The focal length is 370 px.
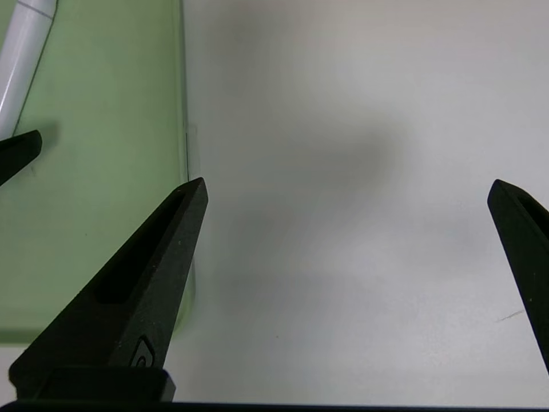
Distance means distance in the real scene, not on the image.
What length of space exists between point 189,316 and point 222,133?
0.398ft

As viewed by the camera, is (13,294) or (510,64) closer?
(510,64)

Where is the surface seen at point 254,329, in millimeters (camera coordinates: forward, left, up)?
(242, 12, -80)

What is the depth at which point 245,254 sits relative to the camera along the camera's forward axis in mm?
242

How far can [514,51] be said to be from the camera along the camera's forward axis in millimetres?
210

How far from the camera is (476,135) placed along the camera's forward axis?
8.47 inches

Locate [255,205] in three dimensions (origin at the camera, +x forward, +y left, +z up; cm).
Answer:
(24.0, 1.2, 0.0)

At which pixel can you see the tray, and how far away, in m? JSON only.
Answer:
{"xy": [87, 199], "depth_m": 0.257}

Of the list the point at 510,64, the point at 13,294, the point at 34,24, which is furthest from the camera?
the point at 13,294

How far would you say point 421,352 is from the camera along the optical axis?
22.3cm

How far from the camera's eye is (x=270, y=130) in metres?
0.238

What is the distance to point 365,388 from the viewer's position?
0.230 meters

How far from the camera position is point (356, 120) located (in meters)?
0.228

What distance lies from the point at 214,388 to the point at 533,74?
282 millimetres

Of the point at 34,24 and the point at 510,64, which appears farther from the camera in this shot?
the point at 34,24

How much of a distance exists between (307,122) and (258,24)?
70 millimetres

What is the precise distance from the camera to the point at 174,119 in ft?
0.805

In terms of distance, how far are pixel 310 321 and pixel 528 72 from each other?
20.4 centimetres
